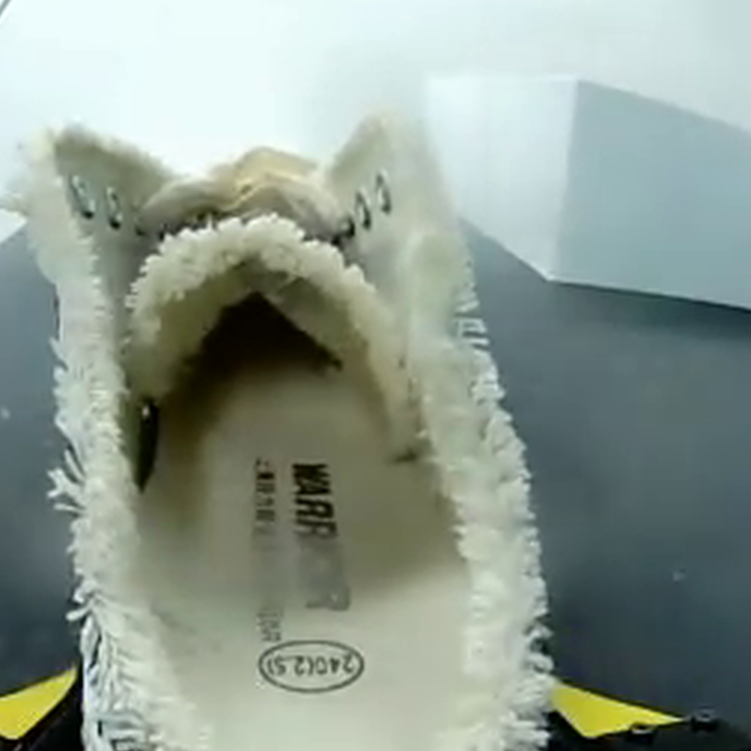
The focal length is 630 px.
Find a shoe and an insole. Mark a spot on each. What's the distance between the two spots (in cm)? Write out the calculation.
Shoe: at (293, 481), depth: about 13.8 cm
Insole: at (308, 576), depth: about 11.8 cm
Gap across the image: about 1.8 cm
Depth gap = 13.8 - 11.8 = 2.0 cm
Total distance = sqrt(gap across the image^2 + depth gap^2) = sqrt(1.8^2 + 2.0^2) = 2.7 cm
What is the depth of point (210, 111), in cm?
127.0
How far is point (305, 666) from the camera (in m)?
0.10
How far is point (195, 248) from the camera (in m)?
0.12
